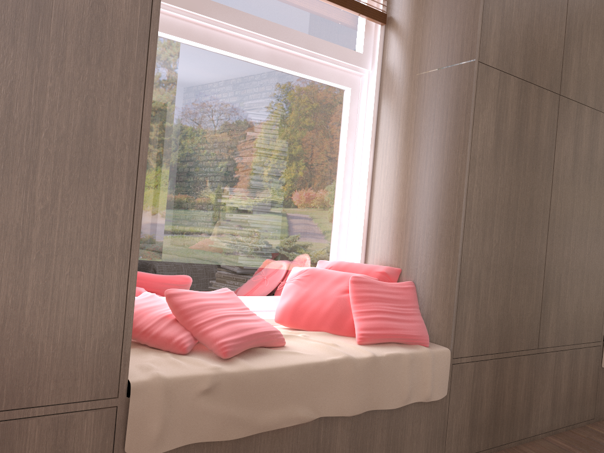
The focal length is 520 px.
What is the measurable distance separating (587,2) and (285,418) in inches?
104

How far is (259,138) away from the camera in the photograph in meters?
2.52

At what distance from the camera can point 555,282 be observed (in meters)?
2.77

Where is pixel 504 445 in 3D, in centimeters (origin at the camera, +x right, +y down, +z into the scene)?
(100, 107, 257)

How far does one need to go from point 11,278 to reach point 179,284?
1.04 m

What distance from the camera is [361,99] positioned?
9.25ft

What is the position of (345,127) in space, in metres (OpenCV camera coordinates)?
(0.23, -0.54, 2.82)

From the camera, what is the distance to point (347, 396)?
1.93 m

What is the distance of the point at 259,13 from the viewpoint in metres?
2.42

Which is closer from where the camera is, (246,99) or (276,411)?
(276,411)

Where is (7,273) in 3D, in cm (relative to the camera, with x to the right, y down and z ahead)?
(-73, 12, 130)

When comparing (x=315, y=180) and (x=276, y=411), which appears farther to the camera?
(x=315, y=180)

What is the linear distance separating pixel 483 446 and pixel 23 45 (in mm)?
2447

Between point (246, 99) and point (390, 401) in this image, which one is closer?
point (390, 401)

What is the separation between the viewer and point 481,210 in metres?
2.37

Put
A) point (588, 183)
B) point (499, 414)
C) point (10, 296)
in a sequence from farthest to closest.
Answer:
1. point (588, 183)
2. point (499, 414)
3. point (10, 296)

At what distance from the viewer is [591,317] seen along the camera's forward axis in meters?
3.01

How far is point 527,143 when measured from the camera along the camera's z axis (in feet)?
8.39

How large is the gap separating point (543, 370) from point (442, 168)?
4.07 ft

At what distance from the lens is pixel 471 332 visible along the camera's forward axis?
2.38 m

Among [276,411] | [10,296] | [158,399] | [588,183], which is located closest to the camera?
[10,296]

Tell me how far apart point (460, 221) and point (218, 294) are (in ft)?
3.58

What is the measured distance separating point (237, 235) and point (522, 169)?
4.65ft
